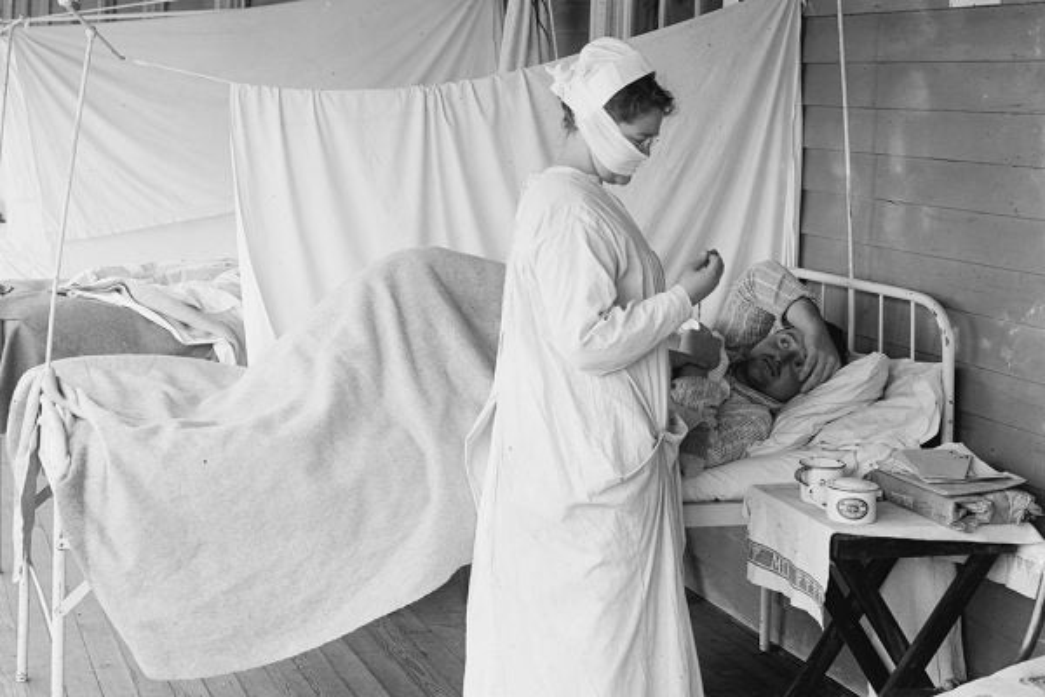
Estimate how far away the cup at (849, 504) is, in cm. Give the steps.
Edges: (825, 494), (880, 494)
Physical span: about 11.2 cm
Span in the image = 880 - 825 = 55 px
Focal length: about 1450 px
Distance = focal length * physical span / span in the image = 1450 * 11.2 / 55 = 295.3 cm
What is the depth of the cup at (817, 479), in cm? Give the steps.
Edges: (794, 473), (845, 473)
Physical span: about 10.9 cm
Span in the image = 845 - 794 = 51 px
Distance = focal length * physical span / span in the image = 1450 * 10.9 / 51 = 309.9 cm
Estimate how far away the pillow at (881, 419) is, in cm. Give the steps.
Edges: (818, 433), (938, 432)
Physical span: about 29.0 cm
Span in the image = sqrt((938 - 818)^2 + (433 - 432)^2) = 120 px
Distance = focal length * physical span / span in the image = 1450 * 29.0 / 120 = 350.4 cm
